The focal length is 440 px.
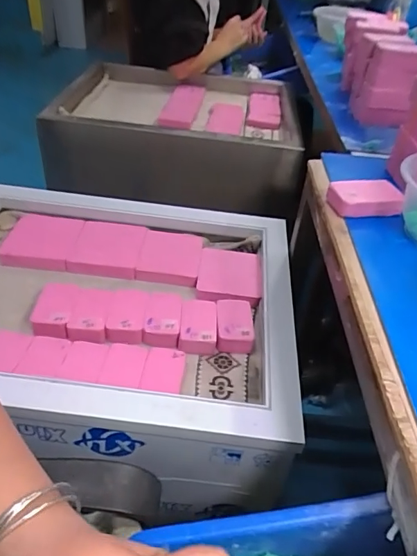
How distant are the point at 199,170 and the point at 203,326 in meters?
0.395

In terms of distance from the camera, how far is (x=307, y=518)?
302mm

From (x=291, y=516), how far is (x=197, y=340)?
263 mm

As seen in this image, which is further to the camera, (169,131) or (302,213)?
(169,131)

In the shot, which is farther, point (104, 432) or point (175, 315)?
point (175, 315)

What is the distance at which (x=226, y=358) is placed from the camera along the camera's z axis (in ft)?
1.817

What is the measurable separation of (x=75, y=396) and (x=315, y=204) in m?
0.339

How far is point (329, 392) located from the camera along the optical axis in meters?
1.134

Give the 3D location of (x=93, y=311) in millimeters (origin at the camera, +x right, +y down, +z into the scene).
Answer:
(-143, 42, 549)

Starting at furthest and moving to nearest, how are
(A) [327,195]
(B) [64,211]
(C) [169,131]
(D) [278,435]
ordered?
1. (C) [169,131]
2. (B) [64,211]
3. (A) [327,195]
4. (D) [278,435]

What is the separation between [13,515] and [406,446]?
23.0 centimetres

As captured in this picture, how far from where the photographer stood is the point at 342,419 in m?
1.034

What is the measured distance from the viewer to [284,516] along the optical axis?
0.999 feet

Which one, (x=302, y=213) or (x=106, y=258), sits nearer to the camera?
(x=302, y=213)

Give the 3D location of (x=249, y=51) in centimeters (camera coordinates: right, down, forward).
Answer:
(11.5, -64.1, 124.2)

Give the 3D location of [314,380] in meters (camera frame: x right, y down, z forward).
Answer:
(0.275, 0.264, 1.135)

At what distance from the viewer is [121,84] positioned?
1.078 metres

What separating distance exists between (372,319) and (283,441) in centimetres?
16.4

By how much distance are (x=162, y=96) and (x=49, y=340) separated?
2.485 ft

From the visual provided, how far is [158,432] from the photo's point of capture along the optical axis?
43.6cm

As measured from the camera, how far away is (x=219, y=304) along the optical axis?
0.590 meters

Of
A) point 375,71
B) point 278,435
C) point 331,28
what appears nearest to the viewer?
point 278,435

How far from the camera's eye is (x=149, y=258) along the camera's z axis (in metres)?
0.716
